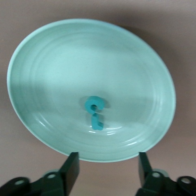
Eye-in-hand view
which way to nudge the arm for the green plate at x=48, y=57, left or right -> Should be left.
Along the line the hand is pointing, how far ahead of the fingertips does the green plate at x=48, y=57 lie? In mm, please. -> About 26 millimeters along the axis.
